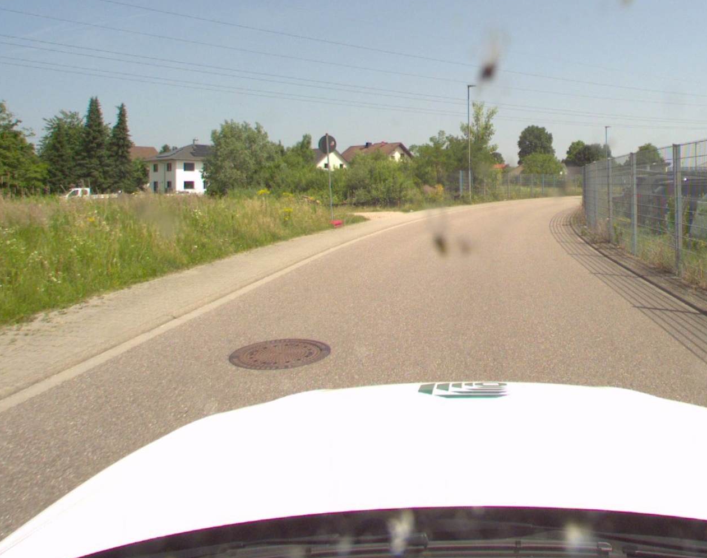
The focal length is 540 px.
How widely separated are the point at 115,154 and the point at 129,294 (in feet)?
251

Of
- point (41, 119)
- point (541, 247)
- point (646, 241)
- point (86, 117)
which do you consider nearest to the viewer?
point (646, 241)

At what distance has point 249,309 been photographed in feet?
22.5

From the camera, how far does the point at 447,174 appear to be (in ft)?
136

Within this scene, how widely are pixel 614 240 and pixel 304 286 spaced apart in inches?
317

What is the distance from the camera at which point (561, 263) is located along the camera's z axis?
954cm

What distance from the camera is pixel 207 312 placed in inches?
266

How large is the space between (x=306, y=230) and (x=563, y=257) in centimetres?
733

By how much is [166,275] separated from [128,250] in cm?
65

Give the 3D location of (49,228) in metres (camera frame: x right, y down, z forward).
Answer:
(-3.75, -0.71, 7.75)

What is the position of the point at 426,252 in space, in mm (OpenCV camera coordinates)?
(1585, -519, 11359)

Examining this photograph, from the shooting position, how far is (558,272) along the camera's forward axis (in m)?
8.65

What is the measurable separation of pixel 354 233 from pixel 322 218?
204 centimetres

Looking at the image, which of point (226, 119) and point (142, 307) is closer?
point (142, 307)

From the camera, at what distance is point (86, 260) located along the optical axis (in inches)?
322

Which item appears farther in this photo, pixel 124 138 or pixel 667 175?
pixel 124 138

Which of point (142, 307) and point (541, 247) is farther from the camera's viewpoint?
point (541, 247)

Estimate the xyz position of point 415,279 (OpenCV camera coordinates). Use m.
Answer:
(0.98, 0.01, 8.36)

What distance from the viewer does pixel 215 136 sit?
58.2 metres

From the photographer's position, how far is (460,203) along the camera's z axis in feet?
106

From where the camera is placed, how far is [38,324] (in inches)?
254

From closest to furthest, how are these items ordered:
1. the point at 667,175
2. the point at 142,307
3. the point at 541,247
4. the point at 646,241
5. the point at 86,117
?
the point at 142,307
the point at 667,175
the point at 646,241
the point at 541,247
the point at 86,117

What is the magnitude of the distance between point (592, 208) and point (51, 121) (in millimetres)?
81724
